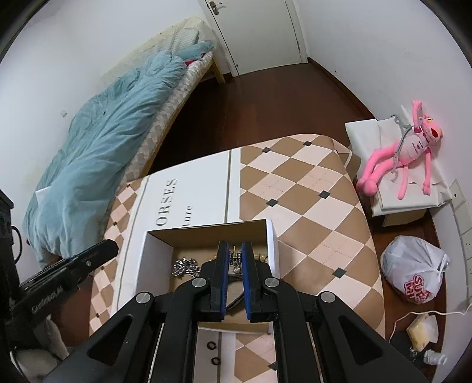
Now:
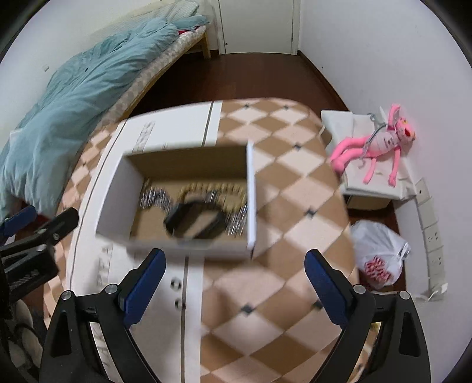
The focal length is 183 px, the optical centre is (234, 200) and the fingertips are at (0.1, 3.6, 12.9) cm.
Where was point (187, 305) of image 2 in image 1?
[222, 361]
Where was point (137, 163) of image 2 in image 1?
[163, 236]
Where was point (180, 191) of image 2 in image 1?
[208, 261]
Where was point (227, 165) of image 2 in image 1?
[250, 236]
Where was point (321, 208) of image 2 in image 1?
[351, 265]
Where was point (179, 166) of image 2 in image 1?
[203, 239]
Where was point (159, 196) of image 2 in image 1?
[189, 265]
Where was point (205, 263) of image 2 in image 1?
[237, 333]
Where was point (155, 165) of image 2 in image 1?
[180, 237]
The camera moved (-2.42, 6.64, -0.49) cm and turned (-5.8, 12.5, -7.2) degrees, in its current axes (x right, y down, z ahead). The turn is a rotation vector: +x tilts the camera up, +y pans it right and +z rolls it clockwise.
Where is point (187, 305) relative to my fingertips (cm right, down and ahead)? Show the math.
In image 1: (222, 361)
Lens distortion: too large to triangulate
Depth by eye ≈ 18.7 cm
Right of the camera ≈ -5.6 cm
Down from the camera ≈ 12.5 cm
From the fingertips = (right, down, depth) − fingertips = (-5.6, 12.5, 18.7) − (0.1, 3.6, 12.9) = (-5.7, 8.9, 5.8) cm
Between the fingers? no
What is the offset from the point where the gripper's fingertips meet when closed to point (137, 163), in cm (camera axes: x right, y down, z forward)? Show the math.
In image 1: (163, 236)
Lens distortion: too large to triangulate
Depth by eye ≈ 23.3 cm
Right of the camera ≈ -14.0 cm
Down from the camera ≈ -5.4 cm
From the fingertips = (right, down, depth) − fingertips = (-14.0, -5.4, 23.3) − (0.1, 3.6, 12.9) = (-14.1, -9.0, 10.4) cm
Between the fingers? no
